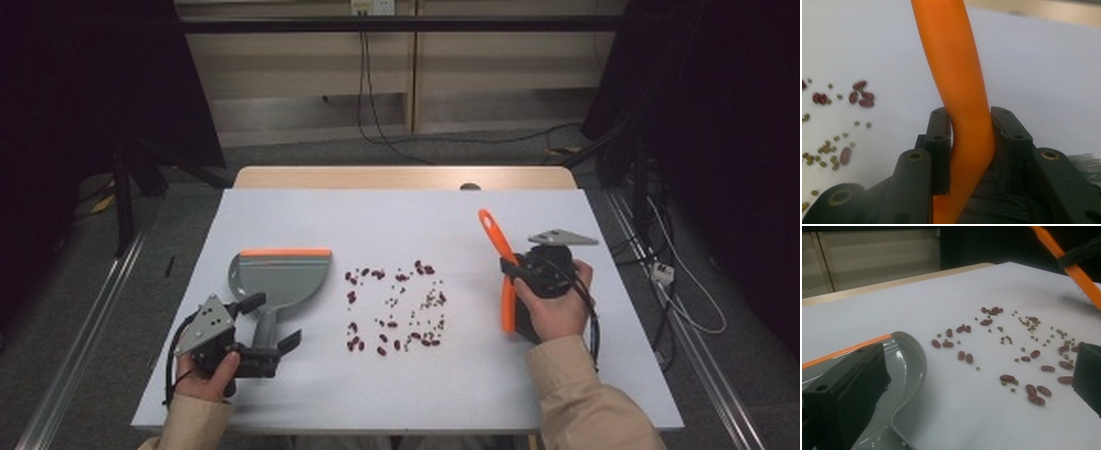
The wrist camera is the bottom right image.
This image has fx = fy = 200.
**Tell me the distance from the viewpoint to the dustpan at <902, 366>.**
approximately 23.1 cm

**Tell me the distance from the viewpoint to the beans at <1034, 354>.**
approximately 25.2 cm

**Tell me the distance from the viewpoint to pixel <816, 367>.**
approximately 22.2 cm

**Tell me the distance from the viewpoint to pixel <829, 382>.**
approximately 6.4 cm

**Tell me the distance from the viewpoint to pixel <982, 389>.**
approximately 20.8 cm

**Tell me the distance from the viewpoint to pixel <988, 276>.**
approximately 53.8 cm

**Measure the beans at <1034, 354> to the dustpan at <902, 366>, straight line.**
approximately 16.3 cm

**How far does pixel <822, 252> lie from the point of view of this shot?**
approximately 122.6 cm

